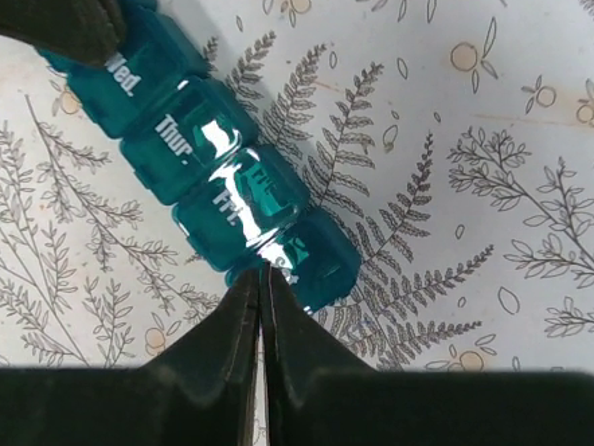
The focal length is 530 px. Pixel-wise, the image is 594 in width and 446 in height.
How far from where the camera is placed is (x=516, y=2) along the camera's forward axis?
0.526 ft

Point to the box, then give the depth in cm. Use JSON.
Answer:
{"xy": [321, 262], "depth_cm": 17.3}

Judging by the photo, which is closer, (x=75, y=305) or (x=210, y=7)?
(x=210, y=7)

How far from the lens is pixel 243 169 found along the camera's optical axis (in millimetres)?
168

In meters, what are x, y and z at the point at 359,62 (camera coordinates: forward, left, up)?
(0.174, -0.020, 0.053)

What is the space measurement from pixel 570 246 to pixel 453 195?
40 mm

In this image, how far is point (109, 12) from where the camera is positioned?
149 millimetres

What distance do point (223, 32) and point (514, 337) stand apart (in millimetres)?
146

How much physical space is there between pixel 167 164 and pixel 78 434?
14.8 cm

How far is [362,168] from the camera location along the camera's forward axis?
0.183 meters

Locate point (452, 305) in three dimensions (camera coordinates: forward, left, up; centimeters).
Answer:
(19.0, -5.4, -2.9)

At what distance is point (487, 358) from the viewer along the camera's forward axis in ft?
0.632

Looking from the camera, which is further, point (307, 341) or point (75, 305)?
point (75, 305)

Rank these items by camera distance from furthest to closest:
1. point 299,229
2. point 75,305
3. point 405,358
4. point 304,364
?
point 75,305
point 405,358
point 299,229
point 304,364

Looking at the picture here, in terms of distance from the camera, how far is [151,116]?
16.9cm

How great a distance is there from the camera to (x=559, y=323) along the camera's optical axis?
184 mm

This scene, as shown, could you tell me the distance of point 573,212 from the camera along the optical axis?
0.173 metres

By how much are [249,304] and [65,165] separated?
0.132m
